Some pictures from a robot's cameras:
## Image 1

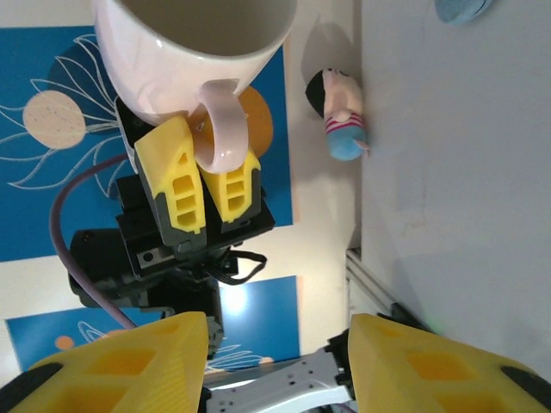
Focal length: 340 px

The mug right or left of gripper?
Left.
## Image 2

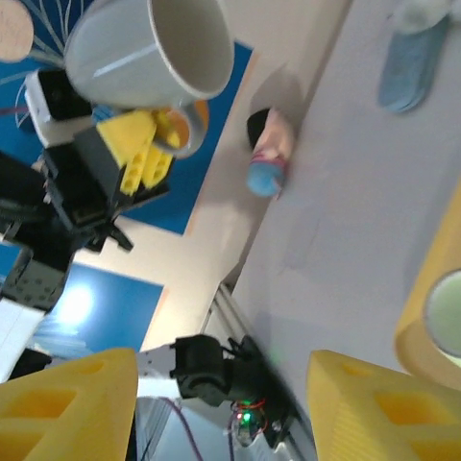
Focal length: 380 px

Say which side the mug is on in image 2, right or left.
Left.
